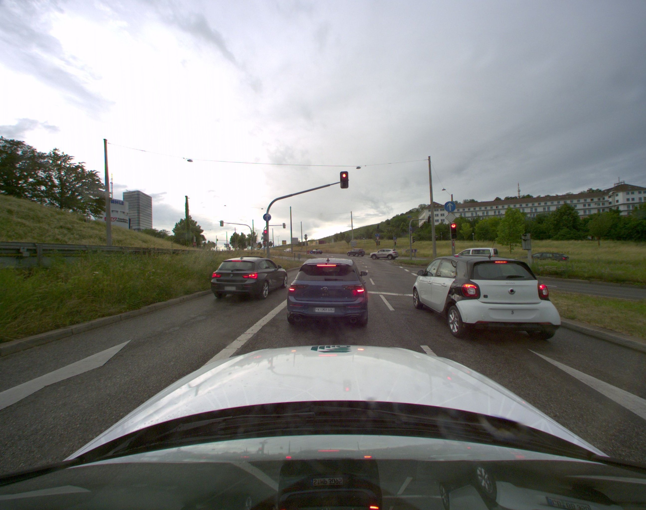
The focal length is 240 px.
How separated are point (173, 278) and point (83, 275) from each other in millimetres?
2435

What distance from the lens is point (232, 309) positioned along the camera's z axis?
693cm

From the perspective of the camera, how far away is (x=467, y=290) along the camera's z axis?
438 centimetres

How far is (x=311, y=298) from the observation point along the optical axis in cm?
482

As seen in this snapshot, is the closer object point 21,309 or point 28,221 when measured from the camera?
point 21,309

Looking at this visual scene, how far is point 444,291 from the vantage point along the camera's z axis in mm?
4991

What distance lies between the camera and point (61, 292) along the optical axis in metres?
5.21

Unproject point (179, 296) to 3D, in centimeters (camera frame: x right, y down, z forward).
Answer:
(-483, 138, 786)

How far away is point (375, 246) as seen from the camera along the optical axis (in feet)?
260

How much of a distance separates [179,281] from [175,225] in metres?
74.6

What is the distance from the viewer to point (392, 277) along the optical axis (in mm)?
15586

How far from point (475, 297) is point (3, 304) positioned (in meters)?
8.20

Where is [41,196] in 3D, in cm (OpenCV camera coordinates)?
(-4119, -806, 3479)

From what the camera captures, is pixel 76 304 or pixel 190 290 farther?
pixel 190 290

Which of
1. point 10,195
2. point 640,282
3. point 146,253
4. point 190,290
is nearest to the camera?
point 190,290

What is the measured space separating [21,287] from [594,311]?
41.2 ft

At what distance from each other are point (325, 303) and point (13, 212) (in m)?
35.0

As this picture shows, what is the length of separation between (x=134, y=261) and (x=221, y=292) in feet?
10.7

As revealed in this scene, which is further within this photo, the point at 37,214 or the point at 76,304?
the point at 37,214

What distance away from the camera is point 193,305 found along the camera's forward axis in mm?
7270

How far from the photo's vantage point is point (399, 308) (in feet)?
22.3

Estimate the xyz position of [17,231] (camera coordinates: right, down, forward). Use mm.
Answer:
(-24225, -1704, 18886)

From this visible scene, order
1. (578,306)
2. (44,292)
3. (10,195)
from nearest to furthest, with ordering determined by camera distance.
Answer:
(44,292) < (578,306) < (10,195)
